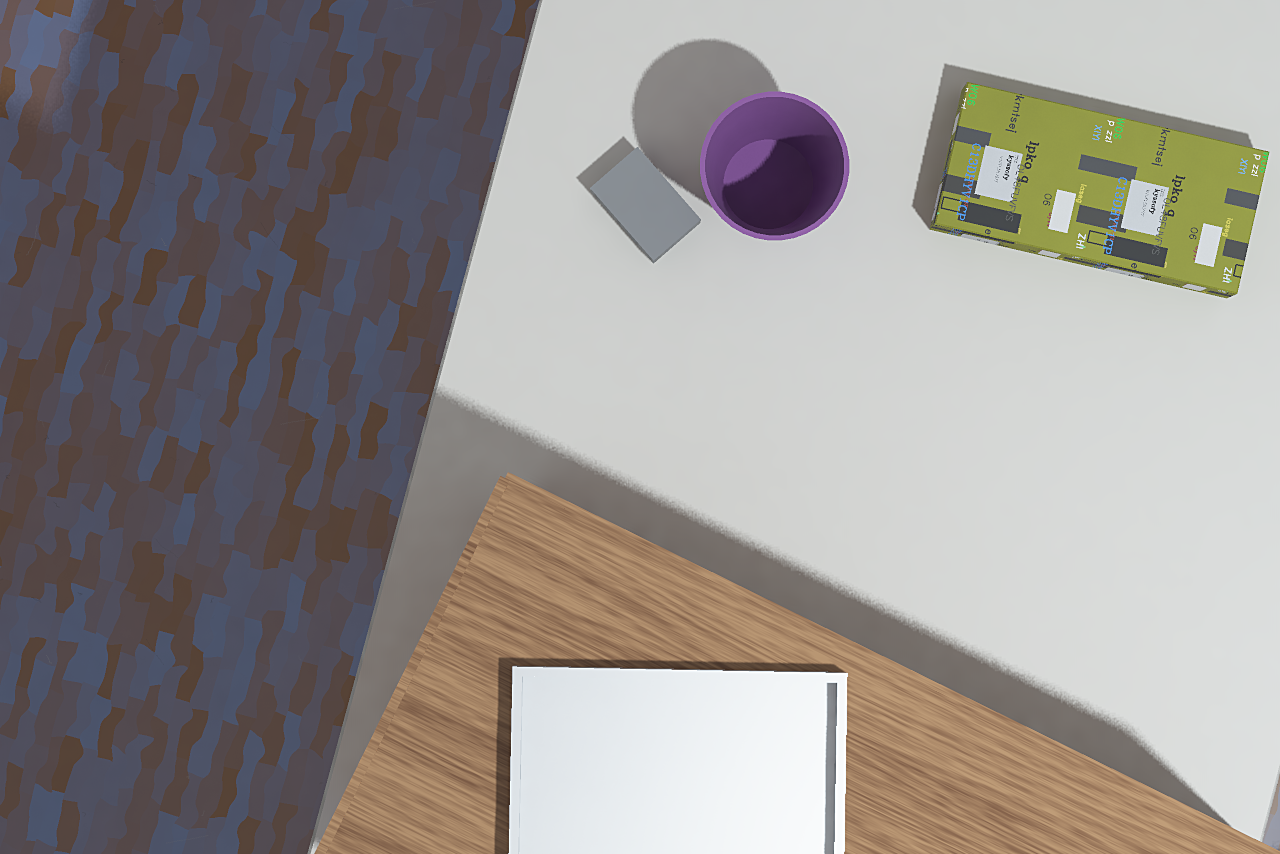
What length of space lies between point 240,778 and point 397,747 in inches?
45.47

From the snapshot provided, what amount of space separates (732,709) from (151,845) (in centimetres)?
123.6

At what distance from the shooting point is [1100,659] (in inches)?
79.93

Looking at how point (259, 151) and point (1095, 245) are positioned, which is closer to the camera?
point (1095, 245)

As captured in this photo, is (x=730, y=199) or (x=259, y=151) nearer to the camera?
(x=730, y=199)

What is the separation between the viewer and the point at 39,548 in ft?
9.368

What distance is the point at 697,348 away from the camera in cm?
203.7

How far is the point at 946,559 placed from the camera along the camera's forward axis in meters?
2.033

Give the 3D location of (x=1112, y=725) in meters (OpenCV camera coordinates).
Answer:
(0.284, 0.180, 2.029)

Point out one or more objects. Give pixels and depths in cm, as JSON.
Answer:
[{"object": "block", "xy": [645, 205], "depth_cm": 201.8}, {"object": "cup", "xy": [774, 166], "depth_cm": 203.7}]

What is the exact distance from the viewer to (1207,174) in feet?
6.570

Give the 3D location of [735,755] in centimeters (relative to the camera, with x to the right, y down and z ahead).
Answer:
(4.9, 16.7, 171.8)

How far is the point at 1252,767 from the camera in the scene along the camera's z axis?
202.8 cm

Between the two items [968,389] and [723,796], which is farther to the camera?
[968,389]

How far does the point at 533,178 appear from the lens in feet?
6.696

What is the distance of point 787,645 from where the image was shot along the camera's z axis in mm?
1723

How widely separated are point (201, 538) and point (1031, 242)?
106.6 cm

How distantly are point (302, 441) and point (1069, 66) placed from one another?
1.008m
